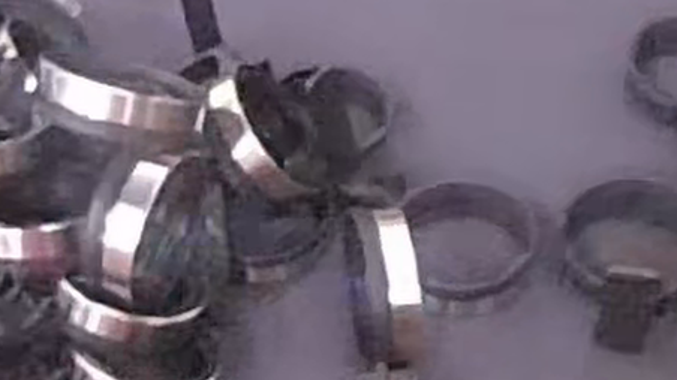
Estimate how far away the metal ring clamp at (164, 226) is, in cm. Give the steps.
Opposite edges: (164, 155), (164, 314)
Actual size ≈ 6.9 cm
Apparent size = 314 − 155 = 159 px
Focal length ≈ 1170 px
Depth = focal length × actual size ÷ apparent size = 1170 × 6.9 ÷ 159 = 50.8 cm
